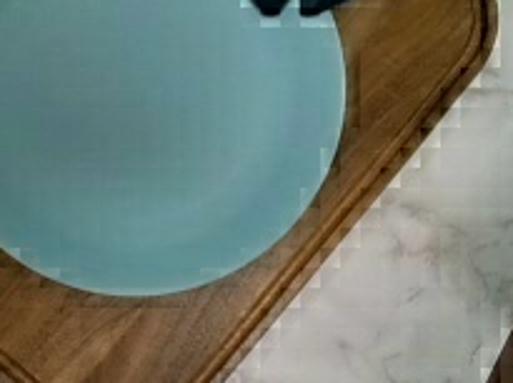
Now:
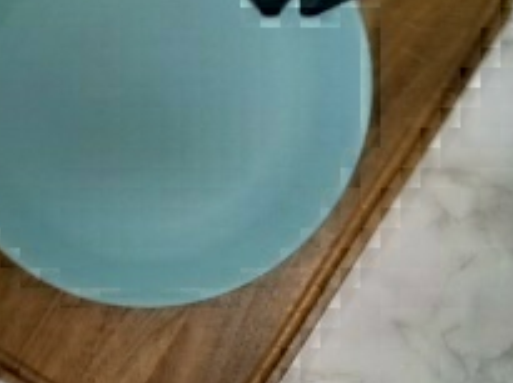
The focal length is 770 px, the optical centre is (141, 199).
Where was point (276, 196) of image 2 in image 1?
[242, 206]
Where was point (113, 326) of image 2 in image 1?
[72, 309]
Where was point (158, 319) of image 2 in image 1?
[117, 308]
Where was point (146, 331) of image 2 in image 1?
[103, 318]
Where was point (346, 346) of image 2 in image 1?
[290, 358]
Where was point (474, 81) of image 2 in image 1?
[444, 123]
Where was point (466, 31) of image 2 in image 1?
[442, 75]
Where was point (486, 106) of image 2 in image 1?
[450, 150]
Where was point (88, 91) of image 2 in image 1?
[78, 82]
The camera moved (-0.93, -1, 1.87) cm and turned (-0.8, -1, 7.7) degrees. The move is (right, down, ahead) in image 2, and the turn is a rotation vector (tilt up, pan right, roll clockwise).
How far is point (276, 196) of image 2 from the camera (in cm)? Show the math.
Same point in image 1: (242, 206)
Lens distortion: small
Without the rotation = (242, 206) rotated by (0.8, 1, -7.7) degrees = (255, 181)
Parallax in x = 255 - 276 = -21 px
Pixels from centre = 255 - 141 = 114 px
Depth = (focal length × move right - pixels from centre × move ahead) / parallax = (770 × (-0.93) - 114 × 1.87) / (-21) = (-716.1 - 213.18) / (-21) = -929.28 / (-21) = 44.3 cm
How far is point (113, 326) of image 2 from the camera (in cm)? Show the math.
Same point in image 1: (72, 309)
Lens distortion: small
Without the rotation = (72, 309) rotated by (0.8, 1, -7.7) degrees = (100, 305)
Parallax in y = 305 - 326 = -21 px
Pixels from centre = 305 - 199 = 106 px
Depth = (focal length × move down - pixels from centre × move ahead) / parallax = (770 × (-1) - 106 × 1.87) / (-21) = (-770 - 198.22) / (-21) = -968.22 / (-21) = 46.1 cm
